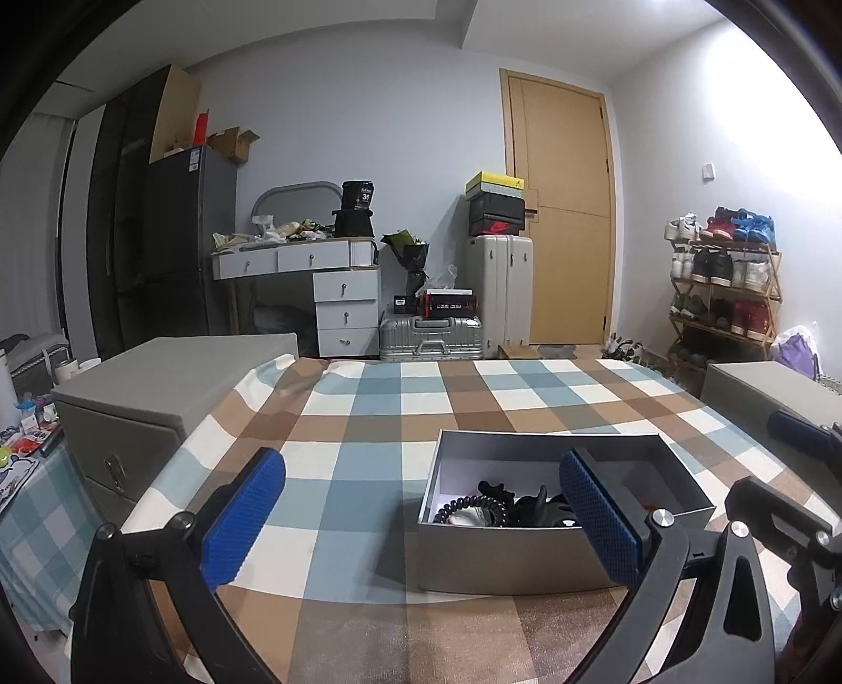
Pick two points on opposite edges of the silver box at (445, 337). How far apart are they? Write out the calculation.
True size ≈ 47.0 cm
Opposite edges: (380, 337), (482, 337)
Size in the image = 482 - 380 = 102 px
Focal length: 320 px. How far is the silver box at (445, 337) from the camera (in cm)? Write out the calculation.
Distance from the camera = focal length · true size / size in the image = 320 · 47.0 / 102 = 147.5 cm
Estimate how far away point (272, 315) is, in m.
1.815
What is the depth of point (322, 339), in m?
1.708
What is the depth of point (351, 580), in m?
0.167
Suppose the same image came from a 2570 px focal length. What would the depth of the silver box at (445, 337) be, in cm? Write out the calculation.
Distance from the camera = focal length · true size / size in the image = 2570 · 47.0 / 102 = 1184.2 cm
